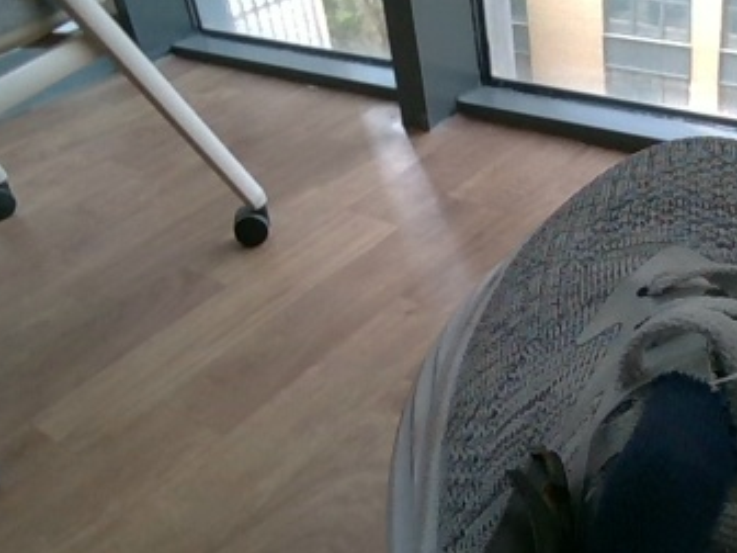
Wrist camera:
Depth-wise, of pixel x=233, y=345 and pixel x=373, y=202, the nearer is pixel x=233, y=345.
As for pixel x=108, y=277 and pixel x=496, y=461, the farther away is pixel x=108, y=277.
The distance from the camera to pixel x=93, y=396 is 1103 millimeters.
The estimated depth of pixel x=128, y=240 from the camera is 1450 millimeters.
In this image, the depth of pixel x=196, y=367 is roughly 1112 millimeters.
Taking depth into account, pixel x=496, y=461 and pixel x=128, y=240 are 1388 millimeters apart.
